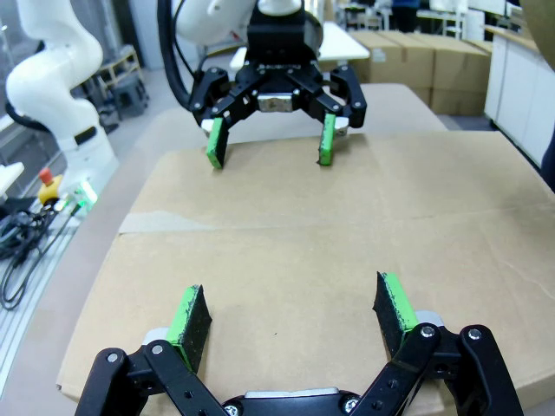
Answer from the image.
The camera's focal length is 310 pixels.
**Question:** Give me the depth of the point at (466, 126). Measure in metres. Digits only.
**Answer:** 2.255

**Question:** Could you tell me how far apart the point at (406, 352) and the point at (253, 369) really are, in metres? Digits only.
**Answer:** 0.072

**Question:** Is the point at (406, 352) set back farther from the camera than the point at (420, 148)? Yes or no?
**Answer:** no

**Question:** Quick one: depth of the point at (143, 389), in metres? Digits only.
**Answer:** 0.092

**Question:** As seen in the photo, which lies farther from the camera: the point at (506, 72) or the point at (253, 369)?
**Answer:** point at (506, 72)

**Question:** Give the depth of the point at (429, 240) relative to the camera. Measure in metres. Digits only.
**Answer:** 0.174

